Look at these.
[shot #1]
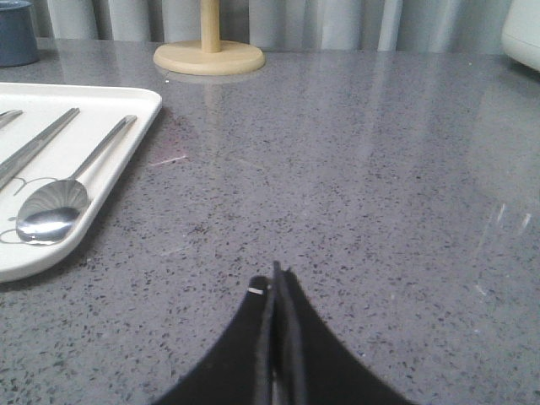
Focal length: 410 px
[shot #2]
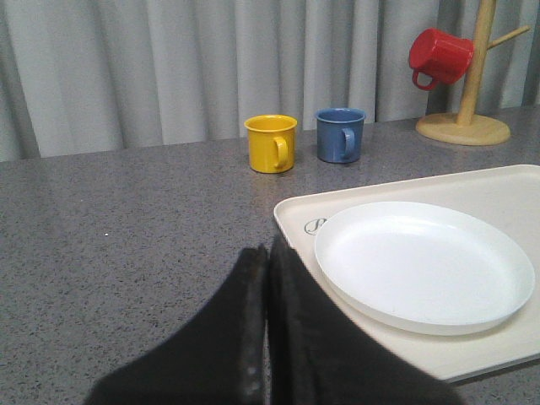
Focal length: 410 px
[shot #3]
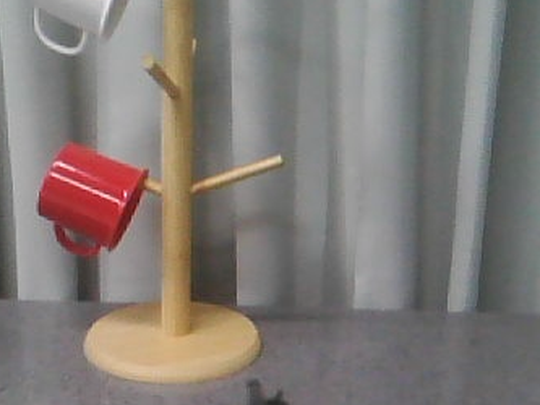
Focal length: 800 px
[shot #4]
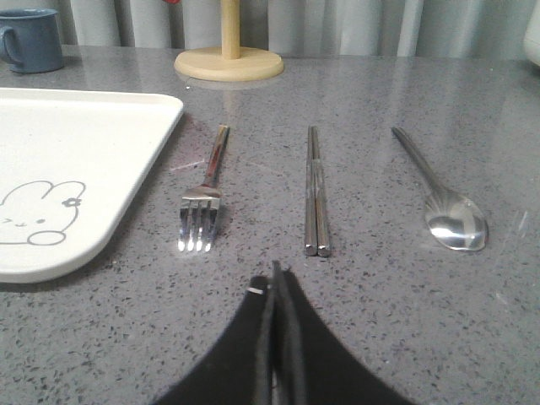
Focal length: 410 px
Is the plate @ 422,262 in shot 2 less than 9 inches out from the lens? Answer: no
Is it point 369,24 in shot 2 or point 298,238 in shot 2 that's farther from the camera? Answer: In terms of distance to the camera, between point 369,24 in shot 2 and point 298,238 in shot 2 the larger belongs to point 369,24 in shot 2.
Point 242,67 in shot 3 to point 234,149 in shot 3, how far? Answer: Straight-line distance, point 242,67 in shot 3 to point 234,149 in shot 3: 3.1 inches.
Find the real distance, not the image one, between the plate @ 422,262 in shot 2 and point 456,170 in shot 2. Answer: The plate @ 422,262 in shot 2 and point 456,170 in shot 2 sit about 9.9 inches from each other.
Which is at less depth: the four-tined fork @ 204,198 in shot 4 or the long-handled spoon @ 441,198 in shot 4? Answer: Of the four-tined fork @ 204,198 in shot 4 and the long-handled spoon @ 441,198 in shot 4, nearest the camera position is the four-tined fork.
